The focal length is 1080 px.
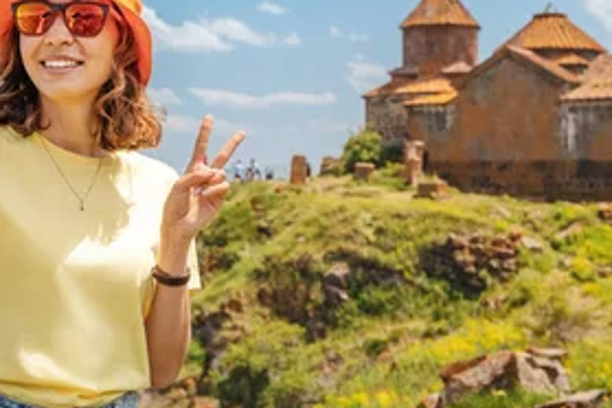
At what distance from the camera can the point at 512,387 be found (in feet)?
32.2

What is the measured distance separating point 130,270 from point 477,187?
25400 millimetres

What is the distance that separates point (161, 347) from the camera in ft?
9.09

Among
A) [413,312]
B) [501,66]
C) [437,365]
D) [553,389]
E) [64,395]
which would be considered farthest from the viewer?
[501,66]

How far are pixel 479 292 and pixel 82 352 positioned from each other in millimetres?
17398

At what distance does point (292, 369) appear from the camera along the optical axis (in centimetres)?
1777

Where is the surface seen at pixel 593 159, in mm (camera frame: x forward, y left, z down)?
(25856, -6872, -1075)

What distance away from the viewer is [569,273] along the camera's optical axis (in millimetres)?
19438

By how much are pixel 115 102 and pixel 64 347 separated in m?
0.68

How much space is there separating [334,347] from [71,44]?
16.0m

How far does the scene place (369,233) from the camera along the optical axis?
21134 mm

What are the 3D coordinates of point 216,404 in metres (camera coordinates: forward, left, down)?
(18.13, 1.50, 3.36)

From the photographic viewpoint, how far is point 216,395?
60.7ft

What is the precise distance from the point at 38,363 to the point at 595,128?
24570 mm

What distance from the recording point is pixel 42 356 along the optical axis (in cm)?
248

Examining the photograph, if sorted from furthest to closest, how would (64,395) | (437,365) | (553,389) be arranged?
(437,365), (553,389), (64,395)

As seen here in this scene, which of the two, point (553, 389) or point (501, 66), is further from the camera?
point (501, 66)

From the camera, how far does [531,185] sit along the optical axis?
26.7 m

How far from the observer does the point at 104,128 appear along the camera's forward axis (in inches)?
111

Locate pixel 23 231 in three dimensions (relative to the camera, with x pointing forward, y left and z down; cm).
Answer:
(252, 66, 6)

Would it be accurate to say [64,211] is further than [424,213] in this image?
No

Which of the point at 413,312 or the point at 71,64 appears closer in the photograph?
the point at 71,64

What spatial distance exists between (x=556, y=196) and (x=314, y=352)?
10293 millimetres
